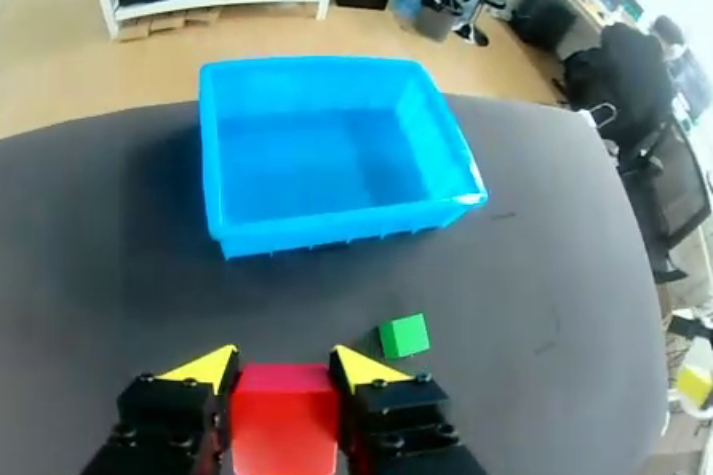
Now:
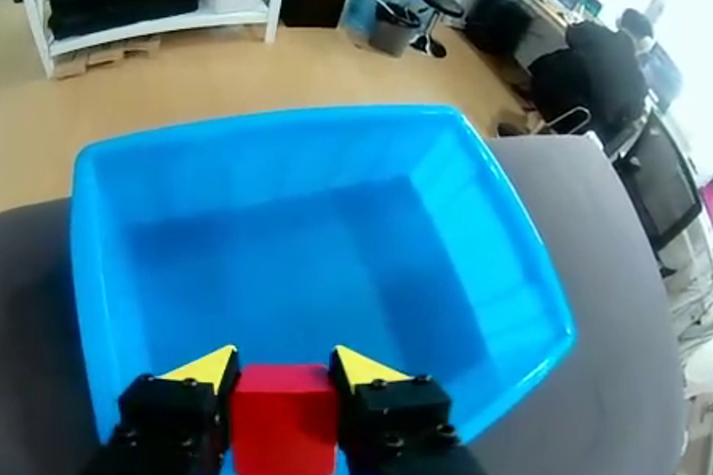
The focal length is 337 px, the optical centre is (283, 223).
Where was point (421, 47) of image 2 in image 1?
[464, 34]
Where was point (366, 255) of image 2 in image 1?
[358, 147]
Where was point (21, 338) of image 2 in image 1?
[136, 177]
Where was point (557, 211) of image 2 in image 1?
[524, 156]
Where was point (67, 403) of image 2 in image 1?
[162, 212]
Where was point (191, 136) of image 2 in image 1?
[261, 65]
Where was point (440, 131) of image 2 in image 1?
[409, 77]
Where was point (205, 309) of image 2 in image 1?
[258, 161]
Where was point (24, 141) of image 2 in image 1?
[90, 94]
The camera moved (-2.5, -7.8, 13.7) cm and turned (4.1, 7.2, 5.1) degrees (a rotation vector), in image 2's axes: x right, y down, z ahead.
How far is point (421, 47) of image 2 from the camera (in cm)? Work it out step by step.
In image 1: (464, 34)
Lens distortion: too large to triangulate
Depth ≈ 181.1 cm
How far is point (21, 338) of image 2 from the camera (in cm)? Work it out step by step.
In image 1: (136, 177)
Lens distortion: too large to triangulate
Depth ≈ 14.8 cm
